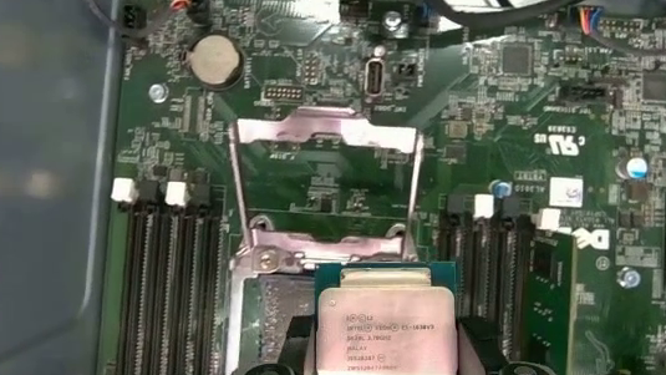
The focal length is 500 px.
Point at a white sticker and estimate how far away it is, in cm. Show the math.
Pixel: (564, 188)
Edge pixels: (549, 192), (583, 192)
Size in pixels = 583 − 549 = 34 px
Actual size ≈ 1.4 cm
Depth = focal length × actual size ÷ size in pixels = 500 × 1.4 ÷ 34 = 20.6 cm
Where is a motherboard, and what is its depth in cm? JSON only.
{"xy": [299, 135], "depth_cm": 20.1}
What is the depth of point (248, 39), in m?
0.20
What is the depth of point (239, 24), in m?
0.21
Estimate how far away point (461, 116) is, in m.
0.20
